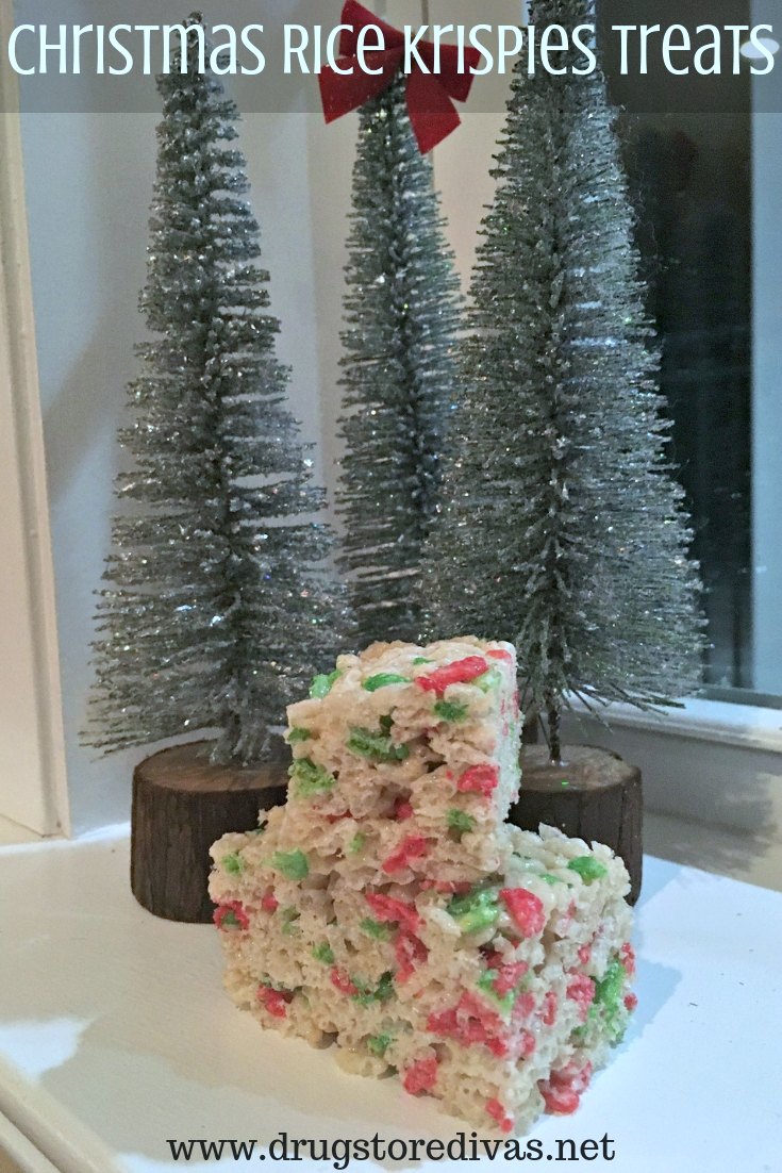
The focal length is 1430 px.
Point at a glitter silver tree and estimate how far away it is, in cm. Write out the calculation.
Location: (209, 473)
Edges: (197, 15), (215, 760)
Size in pixels = sqrt((215 - 197)**2 + (760 - 15)**2) = 745 px
Real size ~ 17.1 cm
Distance = focal length * real size / size in pixels = 1430 * 17.1 / 745 = 32.8 cm
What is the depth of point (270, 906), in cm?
27.2
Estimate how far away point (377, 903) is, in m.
0.255
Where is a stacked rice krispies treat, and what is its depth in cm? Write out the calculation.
Location: (428, 895)
Edges: (330, 677), (527, 1124)
Size in pixels = sqrt((527 - 330)**2 + (1124 - 677)**2) = 488 px
Real size ~ 8.6 cm
Distance = focal length * real size / size in pixels = 1430 * 8.6 / 488 = 25.2 cm
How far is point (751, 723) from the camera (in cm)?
35.8
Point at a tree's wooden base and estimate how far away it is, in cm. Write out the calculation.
Location: (192, 824)
Edges: (145, 906), (225, 767)
Size in pixels = sqrt((225 - 145)**2 + (906 - 767)**2) = 160 px
Real size ~ 3.5 cm
Distance = focal length * real size / size in pixels = 1430 * 3.5 / 160 = 31.3 cm
